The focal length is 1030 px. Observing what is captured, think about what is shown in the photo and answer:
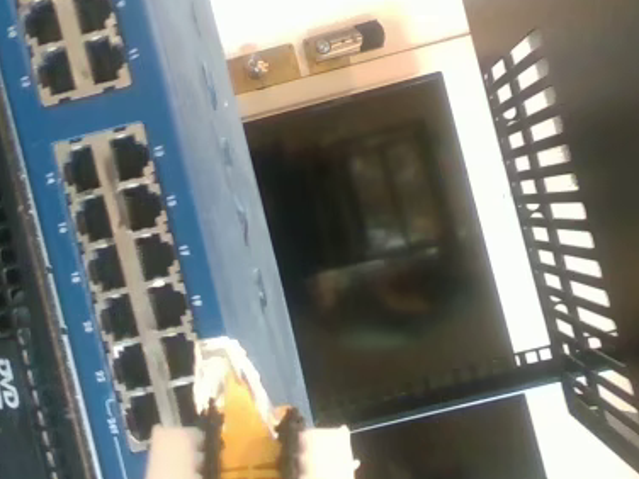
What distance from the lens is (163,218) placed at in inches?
10.98

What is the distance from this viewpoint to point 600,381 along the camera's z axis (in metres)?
0.57

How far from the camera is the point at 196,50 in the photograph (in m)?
0.38

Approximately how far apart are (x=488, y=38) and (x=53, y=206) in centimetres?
44.0

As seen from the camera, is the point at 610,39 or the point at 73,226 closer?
the point at 73,226

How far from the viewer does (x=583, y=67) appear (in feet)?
1.49

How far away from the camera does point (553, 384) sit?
38.44 inches

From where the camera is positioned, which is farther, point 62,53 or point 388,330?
point 388,330

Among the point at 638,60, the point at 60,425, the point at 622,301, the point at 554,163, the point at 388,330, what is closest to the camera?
the point at 60,425

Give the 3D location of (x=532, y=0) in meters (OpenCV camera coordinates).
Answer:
(0.106, -0.120, 0.526)

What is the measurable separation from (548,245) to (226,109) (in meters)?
0.24

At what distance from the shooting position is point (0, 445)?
268 millimetres

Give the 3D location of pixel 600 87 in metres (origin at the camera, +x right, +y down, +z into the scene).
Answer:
(0.116, -0.063, 0.436)

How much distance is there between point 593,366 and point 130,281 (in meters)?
0.36

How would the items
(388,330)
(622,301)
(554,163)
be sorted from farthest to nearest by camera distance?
(388,330)
(554,163)
(622,301)

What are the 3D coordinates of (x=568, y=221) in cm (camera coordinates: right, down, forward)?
(13.0, -0.9, 55.0)

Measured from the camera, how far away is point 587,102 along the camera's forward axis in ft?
1.52

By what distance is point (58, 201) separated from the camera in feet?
0.91

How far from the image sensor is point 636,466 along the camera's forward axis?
53.5 centimetres

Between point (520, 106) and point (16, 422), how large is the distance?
1.317 feet

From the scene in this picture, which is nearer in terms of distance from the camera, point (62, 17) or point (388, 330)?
point (62, 17)

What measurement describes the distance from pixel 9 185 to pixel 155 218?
0.129 feet
